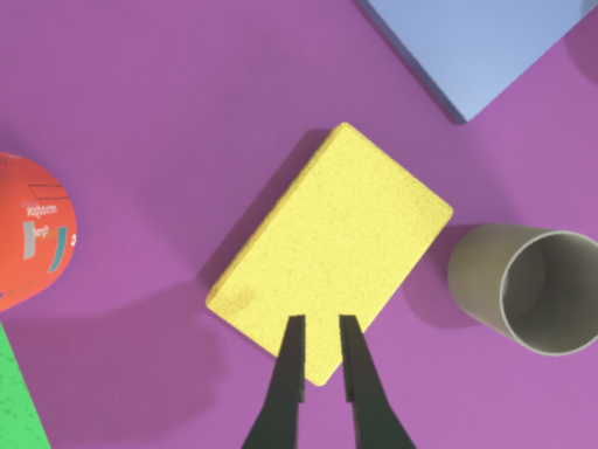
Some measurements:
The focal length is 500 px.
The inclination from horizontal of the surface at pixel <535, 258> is 1°.
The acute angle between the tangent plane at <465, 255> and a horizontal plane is 90°.
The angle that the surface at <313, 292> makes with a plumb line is 90°.
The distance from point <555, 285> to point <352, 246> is 10.5 centimetres.
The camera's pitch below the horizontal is 83°.
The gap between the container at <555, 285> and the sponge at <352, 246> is 1.9 centimetres.
